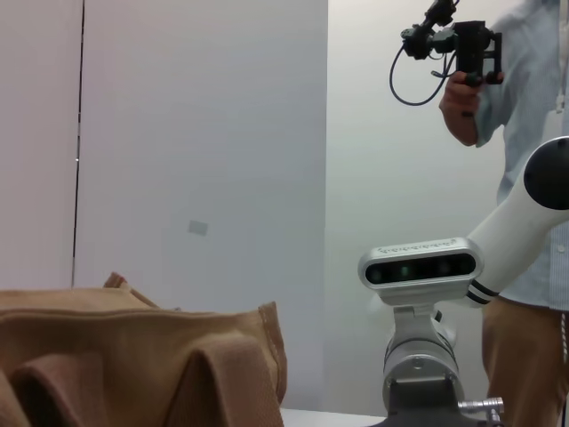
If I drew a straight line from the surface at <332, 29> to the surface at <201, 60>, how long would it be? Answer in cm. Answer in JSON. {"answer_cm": 117.9}
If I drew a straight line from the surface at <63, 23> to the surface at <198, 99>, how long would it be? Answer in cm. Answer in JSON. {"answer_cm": 24.2}
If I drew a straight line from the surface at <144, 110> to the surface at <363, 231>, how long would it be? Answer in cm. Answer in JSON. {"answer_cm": 115.6}
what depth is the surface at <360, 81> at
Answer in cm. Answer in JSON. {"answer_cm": 193.0}
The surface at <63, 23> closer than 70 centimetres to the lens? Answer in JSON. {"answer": false}
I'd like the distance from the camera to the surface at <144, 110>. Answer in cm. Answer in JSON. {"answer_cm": 91.6}
